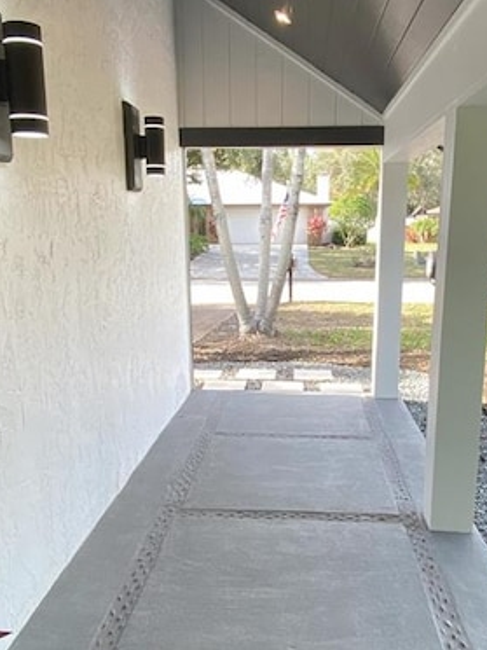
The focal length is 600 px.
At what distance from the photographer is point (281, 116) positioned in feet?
16.9

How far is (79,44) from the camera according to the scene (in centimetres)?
294

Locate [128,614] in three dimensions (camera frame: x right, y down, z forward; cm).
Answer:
(-46, 118, 240)

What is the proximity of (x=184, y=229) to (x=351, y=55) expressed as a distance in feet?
6.55

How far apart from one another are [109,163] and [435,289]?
1889 millimetres

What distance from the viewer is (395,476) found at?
12.1 ft

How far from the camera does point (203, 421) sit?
4.74 m

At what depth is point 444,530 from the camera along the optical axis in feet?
9.96

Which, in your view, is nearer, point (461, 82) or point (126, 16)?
point (461, 82)

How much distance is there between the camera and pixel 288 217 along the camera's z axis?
25.5ft

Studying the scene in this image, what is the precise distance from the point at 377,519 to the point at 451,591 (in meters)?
0.65

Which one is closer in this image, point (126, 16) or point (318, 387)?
point (126, 16)

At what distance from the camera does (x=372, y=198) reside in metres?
12.4

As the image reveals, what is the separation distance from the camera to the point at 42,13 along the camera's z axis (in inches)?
99.6

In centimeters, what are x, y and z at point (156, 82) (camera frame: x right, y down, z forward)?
(-62, -172, 441)

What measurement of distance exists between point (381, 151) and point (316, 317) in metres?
4.02

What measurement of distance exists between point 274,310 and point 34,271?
5.98 metres

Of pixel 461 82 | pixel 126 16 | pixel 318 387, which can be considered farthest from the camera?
pixel 318 387

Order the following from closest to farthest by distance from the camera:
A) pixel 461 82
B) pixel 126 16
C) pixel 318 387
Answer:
pixel 461 82, pixel 126 16, pixel 318 387

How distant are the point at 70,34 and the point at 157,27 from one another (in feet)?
5.89

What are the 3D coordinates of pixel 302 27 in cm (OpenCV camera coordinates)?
(41, -201, 418)

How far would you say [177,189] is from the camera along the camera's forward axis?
5.10 meters
